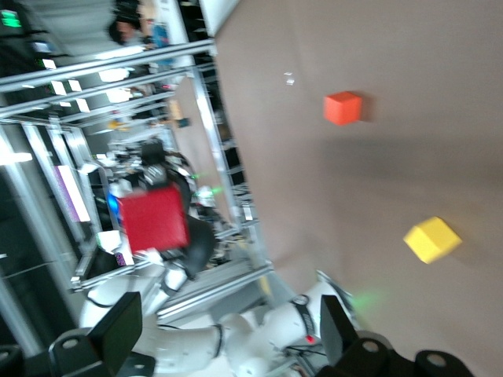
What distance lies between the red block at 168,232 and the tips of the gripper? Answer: 18.1 cm
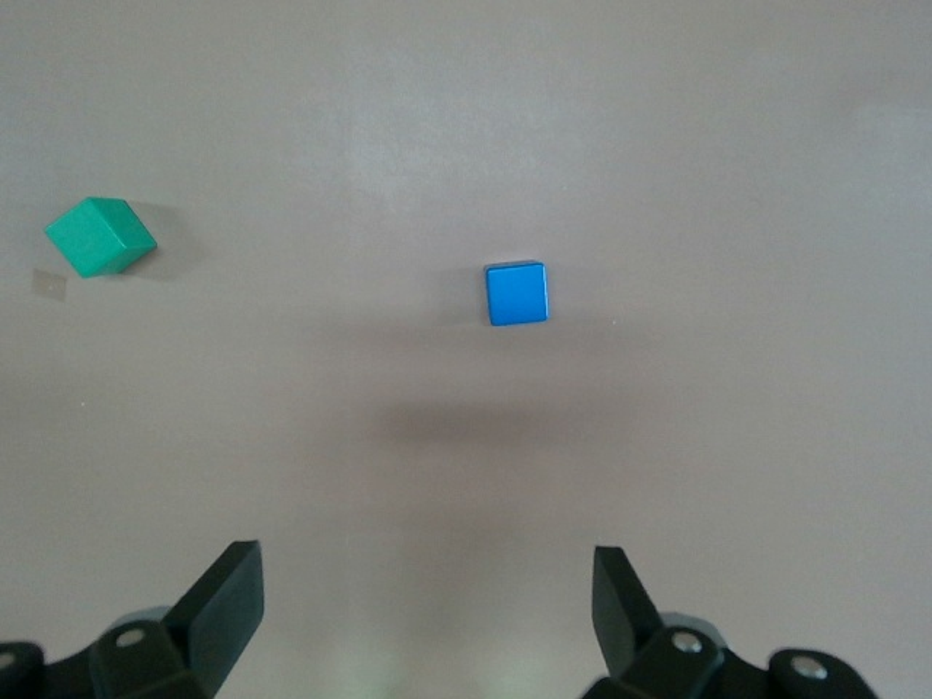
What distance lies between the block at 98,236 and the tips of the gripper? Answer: 44.4 cm
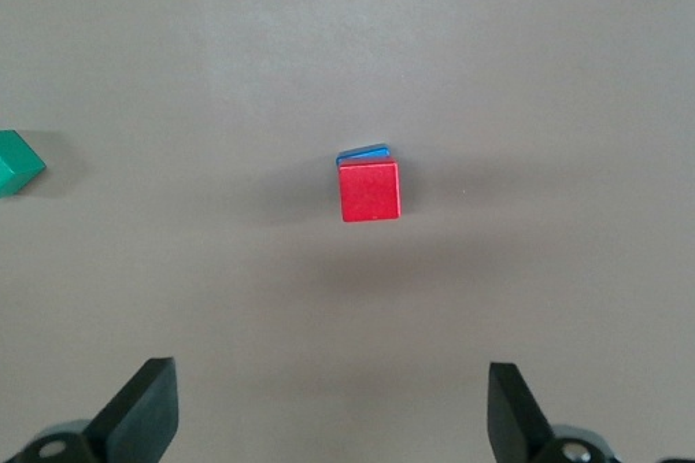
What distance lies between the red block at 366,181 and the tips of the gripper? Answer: 28.7 cm
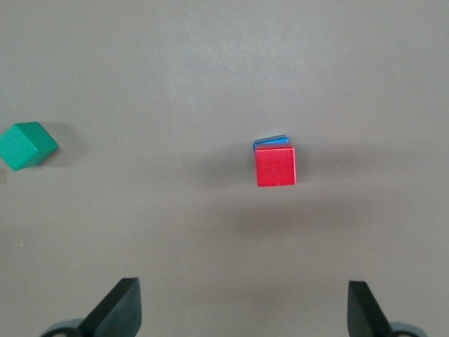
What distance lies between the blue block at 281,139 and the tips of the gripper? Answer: 34.3 cm
